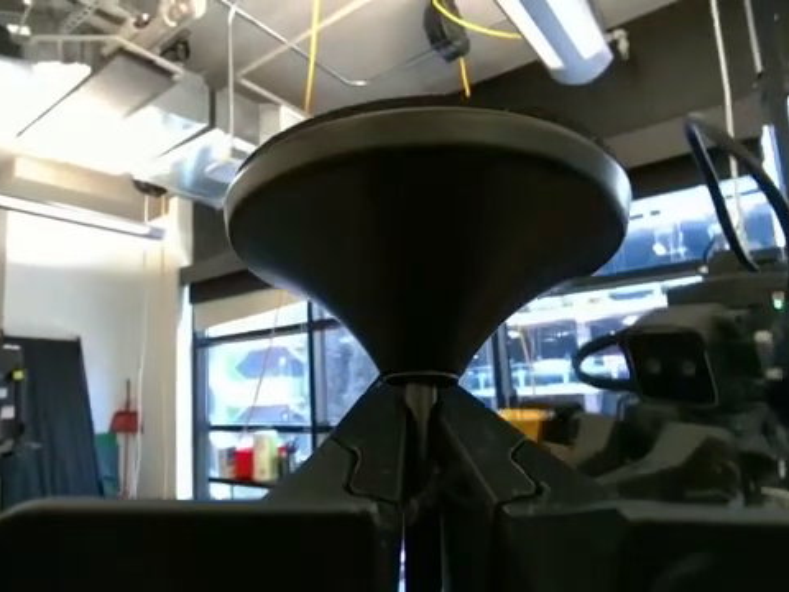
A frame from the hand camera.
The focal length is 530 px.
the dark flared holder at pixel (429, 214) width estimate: 52 millimeters
